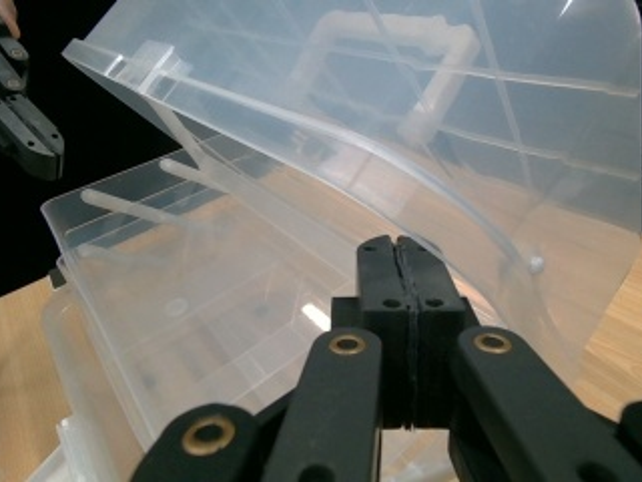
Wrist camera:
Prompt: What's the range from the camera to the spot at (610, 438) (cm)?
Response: Roughly 4.7 centimeters.

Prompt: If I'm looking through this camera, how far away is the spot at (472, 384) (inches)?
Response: I'd estimate 2.4 inches.

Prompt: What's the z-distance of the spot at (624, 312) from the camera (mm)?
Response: Roughly 365 millimeters from the viewpoint.

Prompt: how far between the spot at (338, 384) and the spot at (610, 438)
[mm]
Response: Looks like 34 millimeters.

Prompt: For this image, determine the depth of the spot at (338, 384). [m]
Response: Roughly 0.060 meters from the viewpoint.

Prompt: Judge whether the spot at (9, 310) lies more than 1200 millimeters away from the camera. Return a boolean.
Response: false

